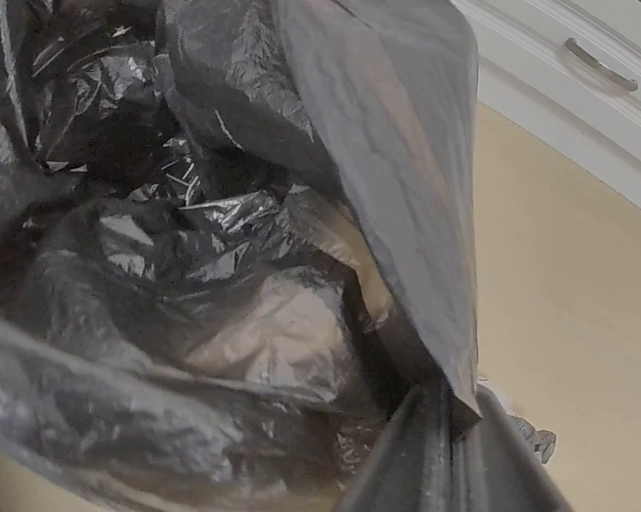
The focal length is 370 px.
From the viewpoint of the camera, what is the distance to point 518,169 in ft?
1.470

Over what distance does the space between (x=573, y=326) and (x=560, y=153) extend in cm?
27.5

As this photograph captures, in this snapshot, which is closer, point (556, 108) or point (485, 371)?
point (485, 371)

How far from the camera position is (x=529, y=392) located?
33.8cm

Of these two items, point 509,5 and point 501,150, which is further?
point 501,150

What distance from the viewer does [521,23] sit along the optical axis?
1.143 feet

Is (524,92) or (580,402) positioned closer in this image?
(580,402)

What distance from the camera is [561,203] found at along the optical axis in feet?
1.408

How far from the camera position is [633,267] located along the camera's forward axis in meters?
0.392

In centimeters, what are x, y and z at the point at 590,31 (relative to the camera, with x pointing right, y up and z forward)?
(29.9, 25.9, 29.4)

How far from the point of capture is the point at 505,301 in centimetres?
37.7

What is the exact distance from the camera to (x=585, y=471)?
30.2cm

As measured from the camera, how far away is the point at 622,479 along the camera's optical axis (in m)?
0.293

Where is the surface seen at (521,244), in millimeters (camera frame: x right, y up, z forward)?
(242, 9, 404)

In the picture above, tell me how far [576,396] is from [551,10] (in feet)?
1.501

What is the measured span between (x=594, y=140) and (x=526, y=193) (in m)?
0.136

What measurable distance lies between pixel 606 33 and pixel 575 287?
31.9 centimetres

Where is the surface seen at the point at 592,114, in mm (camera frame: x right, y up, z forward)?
(351, 182, 368)

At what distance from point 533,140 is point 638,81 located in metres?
0.188

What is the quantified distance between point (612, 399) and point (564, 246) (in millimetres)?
202

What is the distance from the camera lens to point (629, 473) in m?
0.295
